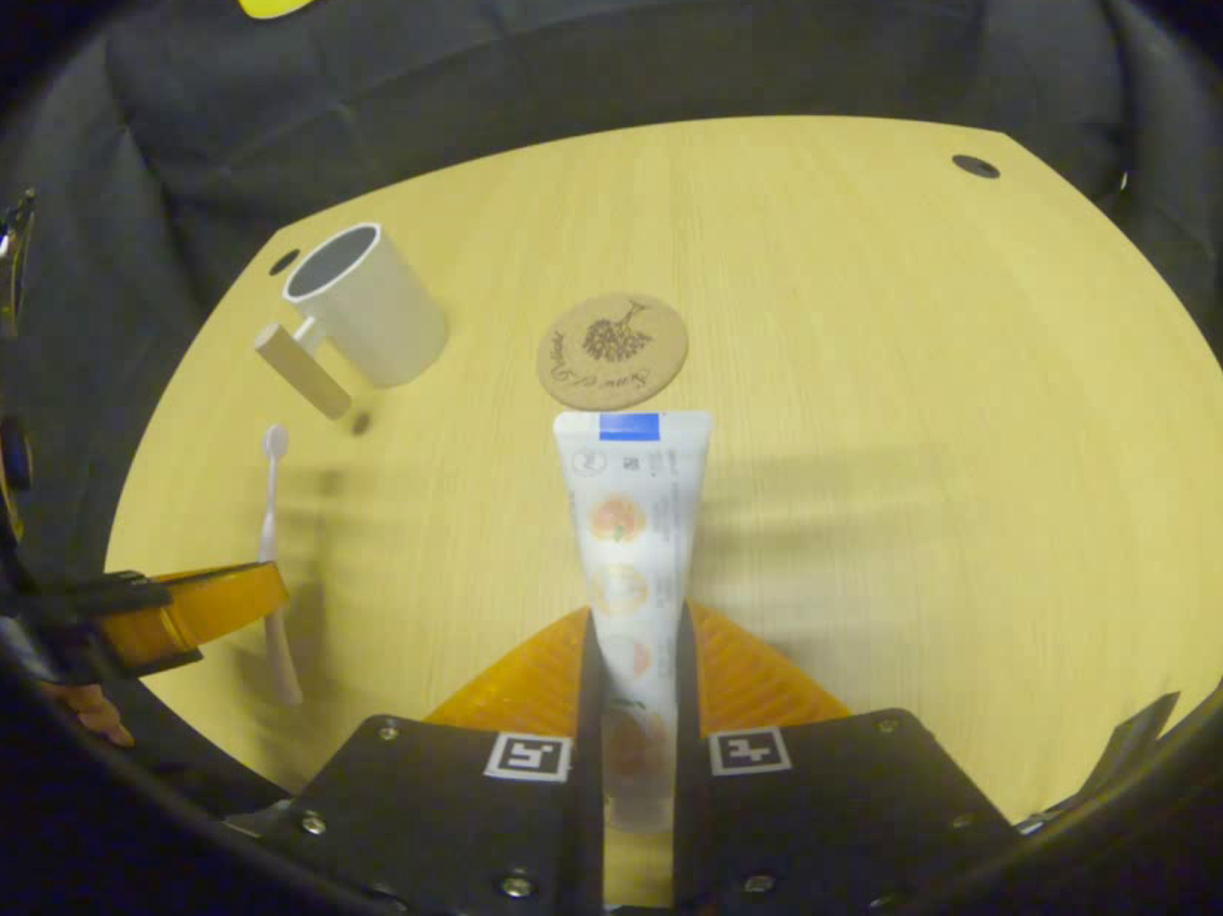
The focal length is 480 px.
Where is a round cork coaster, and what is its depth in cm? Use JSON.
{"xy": [610, 352], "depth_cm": 29.3}
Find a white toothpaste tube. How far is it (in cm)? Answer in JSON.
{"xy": [630, 452], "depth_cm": 10.9}
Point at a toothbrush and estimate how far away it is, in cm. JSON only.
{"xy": [274, 434], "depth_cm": 19.2}
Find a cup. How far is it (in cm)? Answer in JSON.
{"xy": [354, 289], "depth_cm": 23.5}
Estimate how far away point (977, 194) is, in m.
0.33
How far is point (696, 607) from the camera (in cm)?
13.7
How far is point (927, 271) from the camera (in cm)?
28.2
